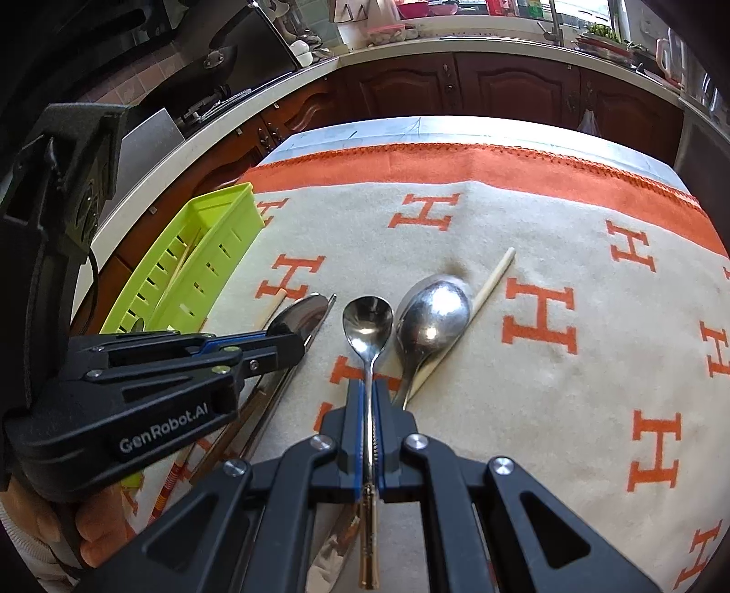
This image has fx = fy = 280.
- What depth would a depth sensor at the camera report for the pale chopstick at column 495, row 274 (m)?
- about 0.152 m
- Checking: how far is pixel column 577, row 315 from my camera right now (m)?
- about 0.128 m
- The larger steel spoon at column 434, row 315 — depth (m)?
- about 0.142 m
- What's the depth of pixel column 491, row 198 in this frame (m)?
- about 0.192 m
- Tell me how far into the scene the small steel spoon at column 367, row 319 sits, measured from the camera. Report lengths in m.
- about 0.144 m
